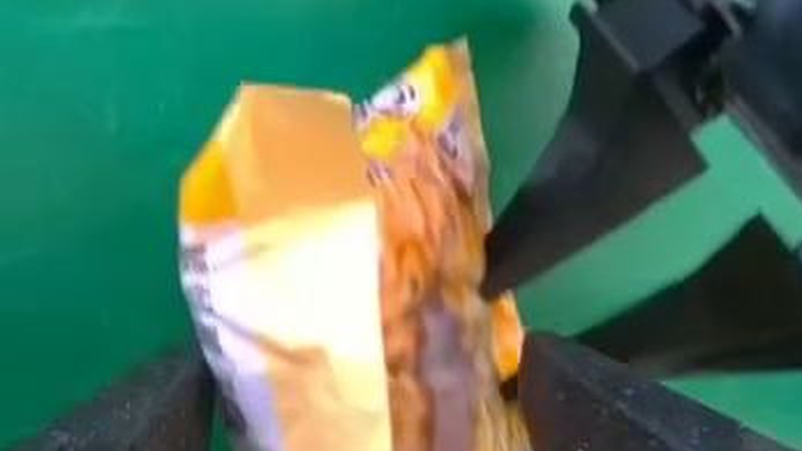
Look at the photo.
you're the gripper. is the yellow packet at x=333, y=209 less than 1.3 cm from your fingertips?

No.

